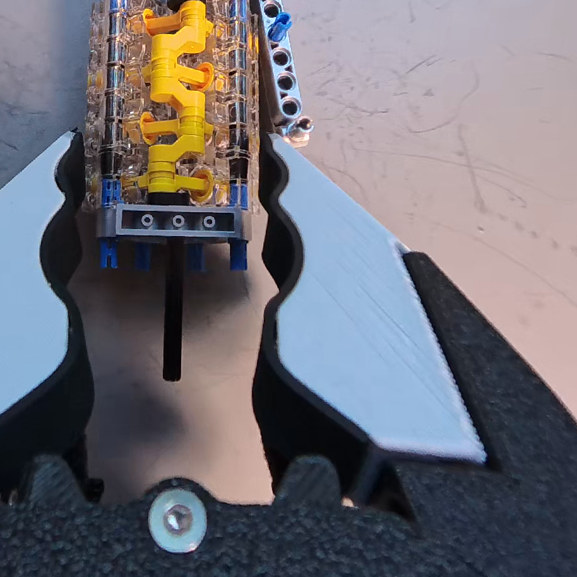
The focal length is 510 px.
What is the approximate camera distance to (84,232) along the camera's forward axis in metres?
0.144

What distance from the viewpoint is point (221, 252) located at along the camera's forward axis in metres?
0.158

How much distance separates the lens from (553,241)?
0.195m

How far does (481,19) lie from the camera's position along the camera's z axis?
0.189 meters

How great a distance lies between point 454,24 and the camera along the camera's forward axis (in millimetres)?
185

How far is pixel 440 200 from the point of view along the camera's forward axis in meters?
0.182

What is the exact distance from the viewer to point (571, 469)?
7.4 centimetres

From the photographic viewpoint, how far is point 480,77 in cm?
18.8

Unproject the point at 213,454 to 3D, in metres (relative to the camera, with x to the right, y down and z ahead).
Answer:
(-0.024, 0.046, 0.157)

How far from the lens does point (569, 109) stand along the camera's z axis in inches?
7.83

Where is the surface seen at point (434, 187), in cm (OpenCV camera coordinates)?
(4.6, -3.6, 18.2)
